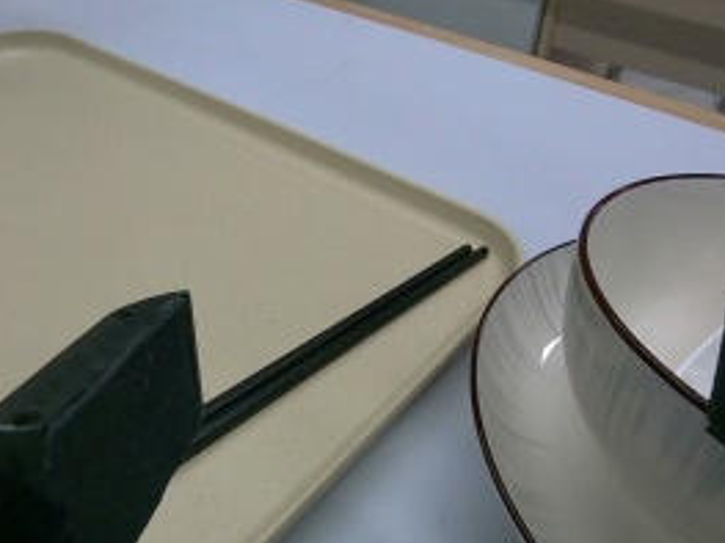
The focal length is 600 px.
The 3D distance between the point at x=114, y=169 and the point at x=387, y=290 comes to 6.0 in.
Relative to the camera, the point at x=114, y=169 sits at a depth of 11.5 in.
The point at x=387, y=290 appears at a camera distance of 9.0 in.
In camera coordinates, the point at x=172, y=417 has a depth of 3.3 in.
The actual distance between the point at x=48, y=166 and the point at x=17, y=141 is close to 1.3 in.
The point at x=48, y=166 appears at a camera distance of 11.4 in.
